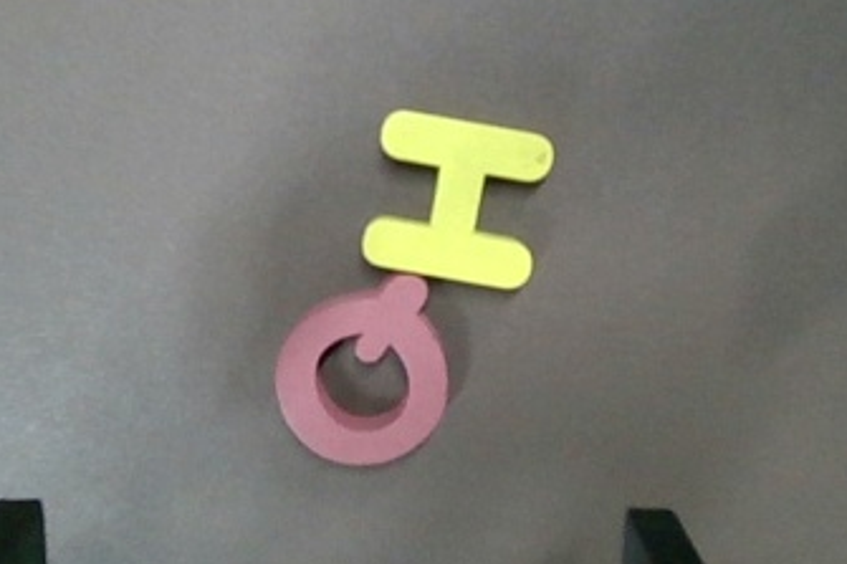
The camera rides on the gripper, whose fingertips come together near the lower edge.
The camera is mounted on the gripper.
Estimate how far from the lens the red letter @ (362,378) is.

191 mm

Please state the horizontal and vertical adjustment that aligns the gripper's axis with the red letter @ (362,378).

right 4 mm, up 22 mm

